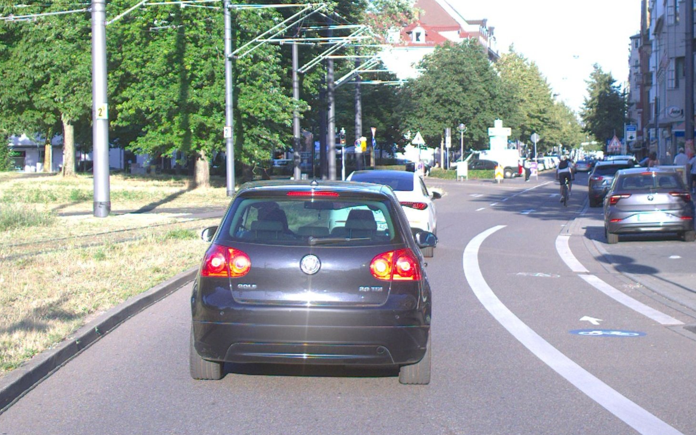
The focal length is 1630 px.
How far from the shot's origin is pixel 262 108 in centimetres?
6142

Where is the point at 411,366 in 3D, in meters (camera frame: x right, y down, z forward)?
(0.42, 0.98, 10.78)

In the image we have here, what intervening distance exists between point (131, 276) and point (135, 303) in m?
3.75

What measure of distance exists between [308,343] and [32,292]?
8557mm

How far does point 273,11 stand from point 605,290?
136 ft

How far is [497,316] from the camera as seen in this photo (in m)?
17.8

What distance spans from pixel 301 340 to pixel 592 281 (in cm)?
1324

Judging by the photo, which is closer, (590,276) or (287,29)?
(590,276)

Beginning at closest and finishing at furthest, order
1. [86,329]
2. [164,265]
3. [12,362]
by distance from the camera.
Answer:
[12,362] → [86,329] → [164,265]

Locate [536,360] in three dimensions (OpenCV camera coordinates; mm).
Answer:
(1586, 1200, 13795)

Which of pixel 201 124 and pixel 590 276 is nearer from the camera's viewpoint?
pixel 590 276

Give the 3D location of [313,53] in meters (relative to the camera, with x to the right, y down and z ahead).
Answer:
(-1.53, -7.24, 72.24)

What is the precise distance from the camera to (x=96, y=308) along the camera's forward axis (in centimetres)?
1614

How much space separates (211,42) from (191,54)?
1.33 meters

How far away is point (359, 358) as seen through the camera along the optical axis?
10.7 meters

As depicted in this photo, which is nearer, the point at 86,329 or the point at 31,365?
the point at 31,365

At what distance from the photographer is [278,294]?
430 inches

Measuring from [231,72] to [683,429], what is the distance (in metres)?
52.9

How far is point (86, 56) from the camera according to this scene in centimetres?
6343

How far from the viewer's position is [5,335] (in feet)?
44.2

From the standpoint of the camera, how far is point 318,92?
7173 centimetres

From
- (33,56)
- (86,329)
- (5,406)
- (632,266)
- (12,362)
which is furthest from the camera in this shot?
(33,56)

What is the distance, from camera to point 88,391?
11.4 meters
